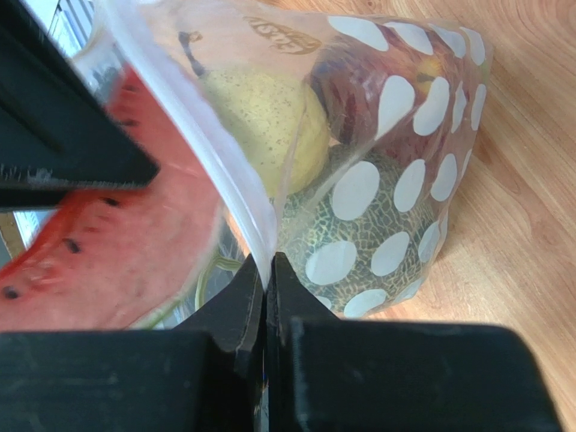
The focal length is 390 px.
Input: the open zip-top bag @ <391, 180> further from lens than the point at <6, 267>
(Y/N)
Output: Y
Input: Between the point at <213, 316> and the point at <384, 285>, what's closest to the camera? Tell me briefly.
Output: The point at <213, 316> is the nearer one.
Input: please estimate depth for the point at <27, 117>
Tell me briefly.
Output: 12.0 cm or so.
